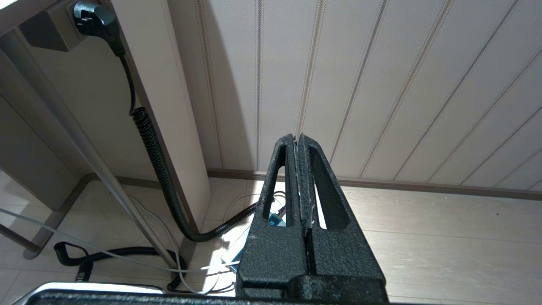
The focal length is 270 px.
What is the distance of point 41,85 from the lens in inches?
12.69

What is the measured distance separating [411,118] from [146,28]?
0.74 meters

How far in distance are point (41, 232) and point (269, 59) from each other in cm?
91.7

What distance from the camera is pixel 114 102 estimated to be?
2.432 ft

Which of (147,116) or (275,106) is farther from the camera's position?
(275,106)

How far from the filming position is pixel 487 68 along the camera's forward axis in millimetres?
682

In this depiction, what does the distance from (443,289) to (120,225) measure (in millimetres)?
1046

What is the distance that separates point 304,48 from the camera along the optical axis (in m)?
0.67

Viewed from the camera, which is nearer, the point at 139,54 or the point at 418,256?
the point at 139,54

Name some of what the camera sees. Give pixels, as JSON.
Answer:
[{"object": "coiled black cable", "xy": [156, 161]}]

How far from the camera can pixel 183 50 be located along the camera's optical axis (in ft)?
2.26

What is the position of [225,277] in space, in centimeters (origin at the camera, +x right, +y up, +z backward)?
(-14.0, -37.5, -82.3)

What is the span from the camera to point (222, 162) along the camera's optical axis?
1.01m

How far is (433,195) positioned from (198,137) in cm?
89.0

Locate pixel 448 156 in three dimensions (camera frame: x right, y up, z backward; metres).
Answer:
(0.602, -0.008, -0.929)

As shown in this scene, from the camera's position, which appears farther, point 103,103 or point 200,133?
point 200,133

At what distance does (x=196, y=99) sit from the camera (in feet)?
2.64

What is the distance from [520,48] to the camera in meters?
0.64
